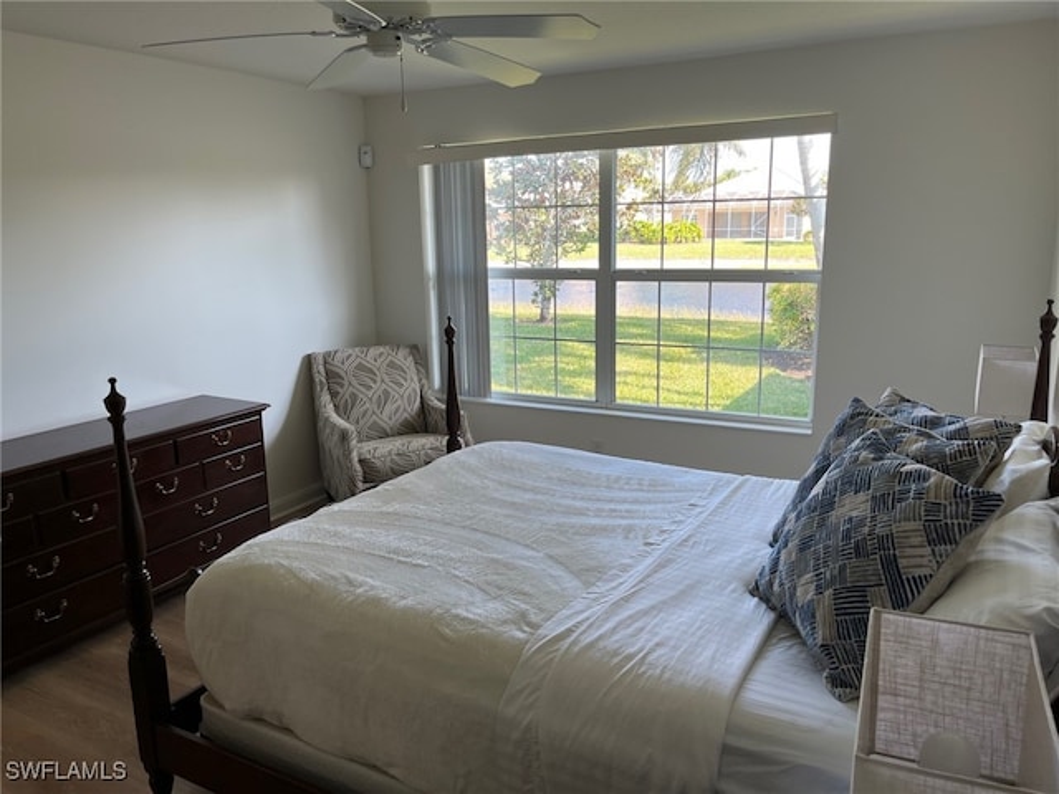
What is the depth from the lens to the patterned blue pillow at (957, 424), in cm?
184.0
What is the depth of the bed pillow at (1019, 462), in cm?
167.5
